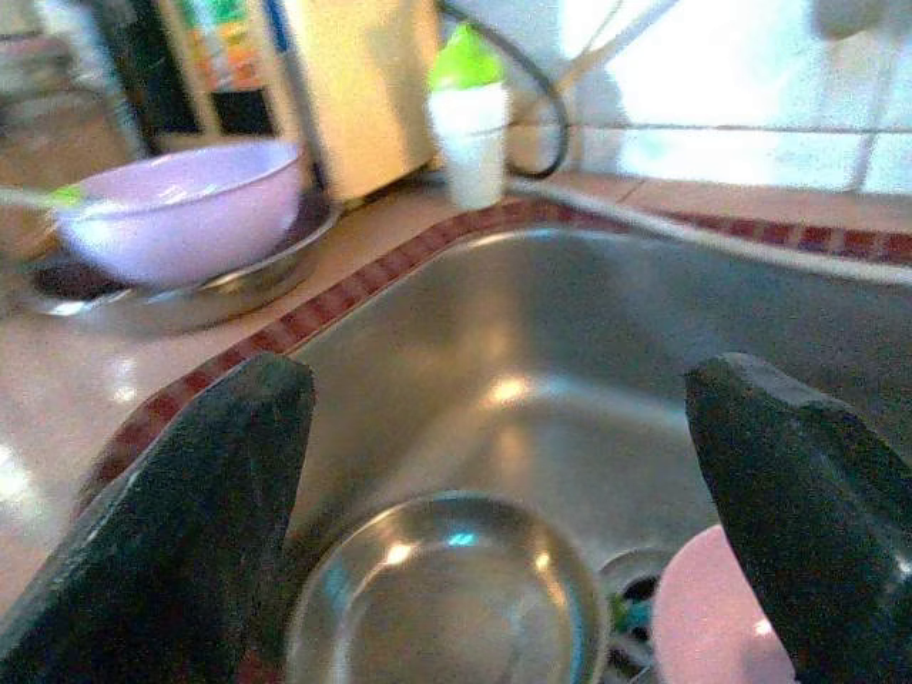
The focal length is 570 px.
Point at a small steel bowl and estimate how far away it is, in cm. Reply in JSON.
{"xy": [453, 587], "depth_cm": 31.0}
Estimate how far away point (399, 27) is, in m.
0.401
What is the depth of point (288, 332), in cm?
30.6
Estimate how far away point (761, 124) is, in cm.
37.1
